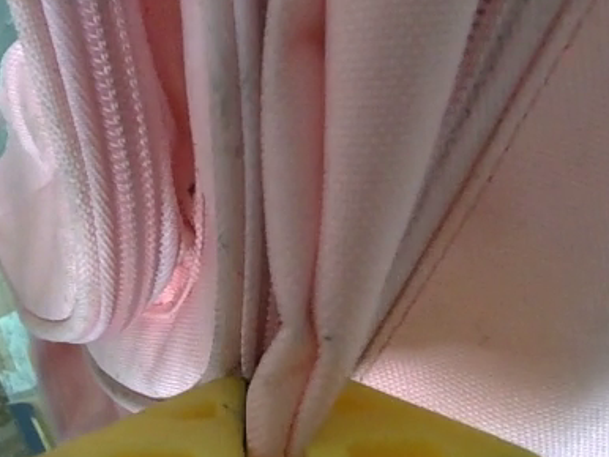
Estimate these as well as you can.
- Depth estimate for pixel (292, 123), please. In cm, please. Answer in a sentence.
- In this image, the depth of pixel (292, 123) is roughly 7.3 cm.
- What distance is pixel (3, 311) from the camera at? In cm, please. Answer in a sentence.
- The range from the camera to pixel (3, 311) is 46.6 cm.
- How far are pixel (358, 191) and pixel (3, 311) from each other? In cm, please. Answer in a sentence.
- Going straight from pixel (358, 191) to pixel (3, 311) covers 46.6 cm.
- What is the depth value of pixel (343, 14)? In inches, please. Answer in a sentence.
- Pixel (343, 14) is at a depth of 2.6 in.
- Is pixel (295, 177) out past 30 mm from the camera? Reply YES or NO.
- YES
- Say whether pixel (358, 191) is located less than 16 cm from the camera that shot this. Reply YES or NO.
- YES
